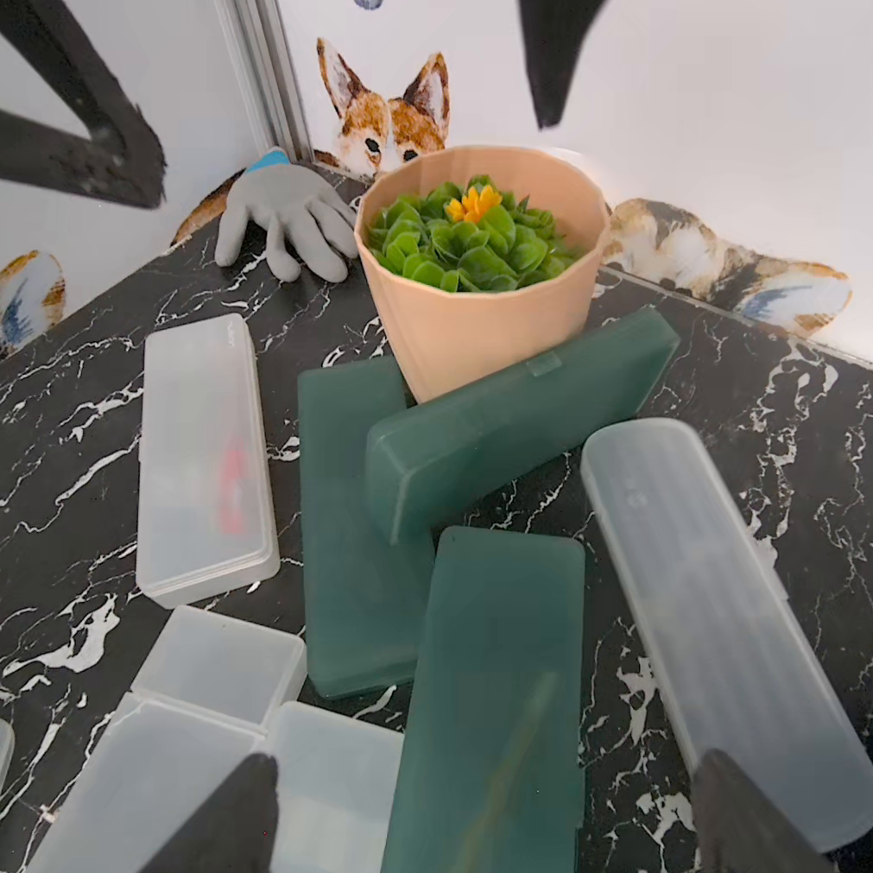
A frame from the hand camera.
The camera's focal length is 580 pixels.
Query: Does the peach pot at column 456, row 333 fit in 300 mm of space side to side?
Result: Yes.
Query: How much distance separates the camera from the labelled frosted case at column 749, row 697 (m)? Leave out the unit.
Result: 0.275
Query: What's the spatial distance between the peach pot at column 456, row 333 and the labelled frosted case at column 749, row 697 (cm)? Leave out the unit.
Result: 21.7
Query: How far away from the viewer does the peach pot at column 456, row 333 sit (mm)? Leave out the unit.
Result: 296
